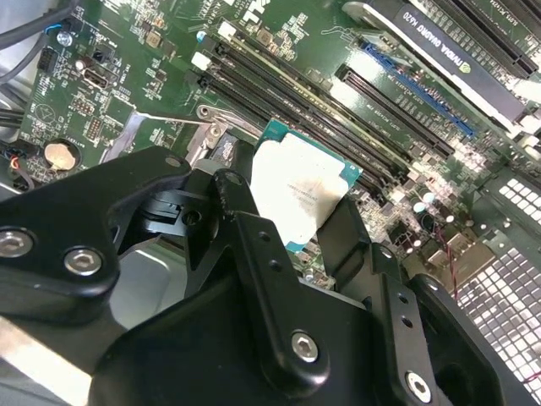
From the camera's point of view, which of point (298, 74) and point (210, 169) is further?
point (298, 74)

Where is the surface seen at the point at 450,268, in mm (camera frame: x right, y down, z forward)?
(133, 50, 245)

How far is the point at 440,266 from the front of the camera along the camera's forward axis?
10.01 inches

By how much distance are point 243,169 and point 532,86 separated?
198 mm

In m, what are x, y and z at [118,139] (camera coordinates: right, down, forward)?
(-0.074, -0.030, 0.163)

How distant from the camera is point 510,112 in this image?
14.2 cm

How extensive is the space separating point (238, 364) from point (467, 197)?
23.9 cm

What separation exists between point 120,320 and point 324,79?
196mm

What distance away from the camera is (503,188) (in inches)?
8.75

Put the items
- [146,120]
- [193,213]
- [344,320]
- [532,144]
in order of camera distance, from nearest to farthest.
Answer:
[344,320], [193,213], [532,144], [146,120]

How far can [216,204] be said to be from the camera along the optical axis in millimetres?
104

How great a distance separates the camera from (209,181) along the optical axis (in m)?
0.117

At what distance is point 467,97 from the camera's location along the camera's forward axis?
0.458 feet

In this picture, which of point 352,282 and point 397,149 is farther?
point 397,149

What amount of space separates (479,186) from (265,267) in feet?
0.736

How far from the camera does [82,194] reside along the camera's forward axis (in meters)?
0.075

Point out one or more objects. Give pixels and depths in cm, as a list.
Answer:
- cpu (296, 190): 14.4 cm

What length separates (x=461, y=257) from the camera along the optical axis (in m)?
0.246
